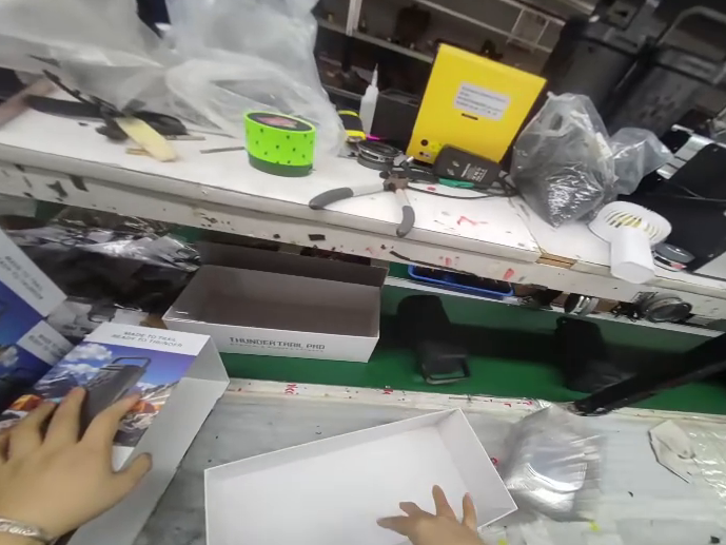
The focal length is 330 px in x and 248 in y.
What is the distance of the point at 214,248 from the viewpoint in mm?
714

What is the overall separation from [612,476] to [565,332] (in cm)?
44.0

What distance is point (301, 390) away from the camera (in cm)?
60.1

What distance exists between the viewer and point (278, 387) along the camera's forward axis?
0.61m

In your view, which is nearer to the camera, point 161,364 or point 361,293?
point 161,364

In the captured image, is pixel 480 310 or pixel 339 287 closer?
pixel 339 287

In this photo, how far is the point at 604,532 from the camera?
1.323ft

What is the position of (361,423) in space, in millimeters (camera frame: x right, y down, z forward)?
(-6, 352, 542)

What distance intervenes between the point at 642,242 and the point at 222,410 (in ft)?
2.24

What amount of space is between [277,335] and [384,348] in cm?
23.1

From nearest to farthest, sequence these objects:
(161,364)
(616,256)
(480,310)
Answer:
1. (616,256)
2. (161,364)
3. (480,310)

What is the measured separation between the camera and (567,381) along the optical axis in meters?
0.69

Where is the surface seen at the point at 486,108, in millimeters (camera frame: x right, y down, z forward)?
(146, -248, 419)

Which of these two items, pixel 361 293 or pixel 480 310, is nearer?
pixel 361 293

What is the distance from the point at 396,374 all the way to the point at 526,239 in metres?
0.46

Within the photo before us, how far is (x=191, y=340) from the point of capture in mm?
457

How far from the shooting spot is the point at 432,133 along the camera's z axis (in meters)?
0.46

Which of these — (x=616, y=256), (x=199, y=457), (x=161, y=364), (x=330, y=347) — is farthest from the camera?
(x=330, y=347)

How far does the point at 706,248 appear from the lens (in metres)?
0.35

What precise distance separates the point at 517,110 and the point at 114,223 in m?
0.92

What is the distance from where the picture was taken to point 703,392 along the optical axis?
2.421 ft

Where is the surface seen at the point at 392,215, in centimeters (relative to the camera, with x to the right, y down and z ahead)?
(2.9, -6.7, 32.4)

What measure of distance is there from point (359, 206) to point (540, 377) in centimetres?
67.9
